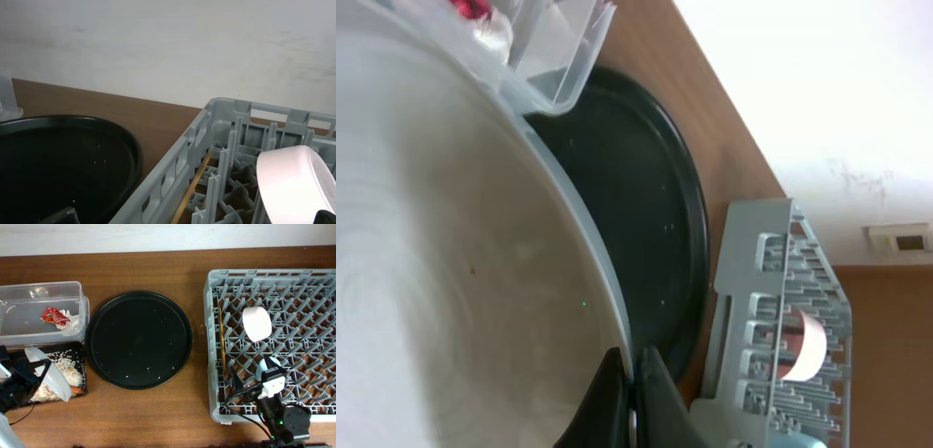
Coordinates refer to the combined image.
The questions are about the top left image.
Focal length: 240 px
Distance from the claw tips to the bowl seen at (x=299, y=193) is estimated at 15 centimeters.
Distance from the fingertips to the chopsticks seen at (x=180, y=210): 20 centimeters.
